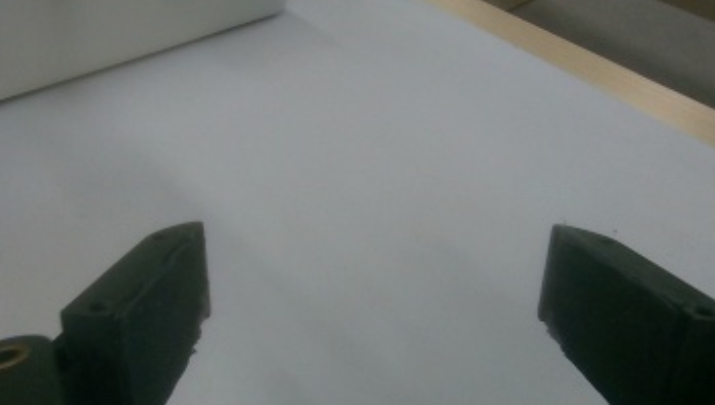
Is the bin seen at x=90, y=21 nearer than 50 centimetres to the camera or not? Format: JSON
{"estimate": true}
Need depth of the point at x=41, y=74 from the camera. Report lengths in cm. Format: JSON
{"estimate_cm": 28.2}
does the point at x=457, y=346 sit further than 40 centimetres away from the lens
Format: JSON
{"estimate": false}
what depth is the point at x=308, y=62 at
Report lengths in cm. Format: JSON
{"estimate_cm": 34.6}
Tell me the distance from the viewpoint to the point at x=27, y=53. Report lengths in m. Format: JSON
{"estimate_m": 0.268}
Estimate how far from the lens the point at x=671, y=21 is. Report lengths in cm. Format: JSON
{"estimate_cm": 205.3}
